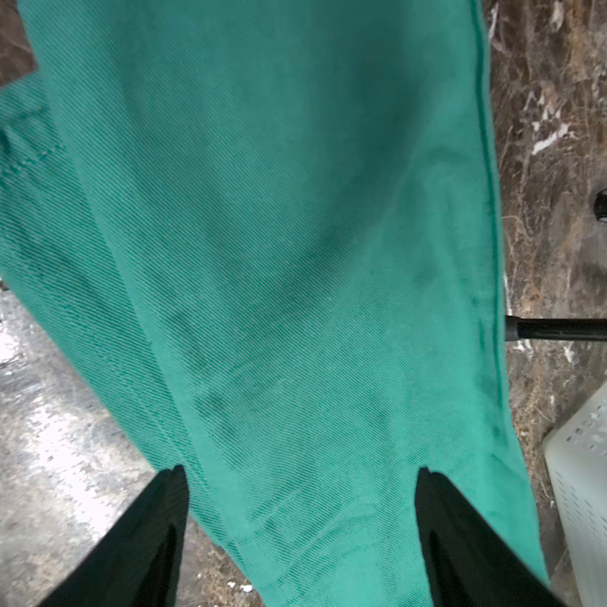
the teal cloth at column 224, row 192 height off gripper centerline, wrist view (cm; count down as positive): -5.8
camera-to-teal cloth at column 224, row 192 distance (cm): 15.4
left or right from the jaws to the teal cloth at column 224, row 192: left
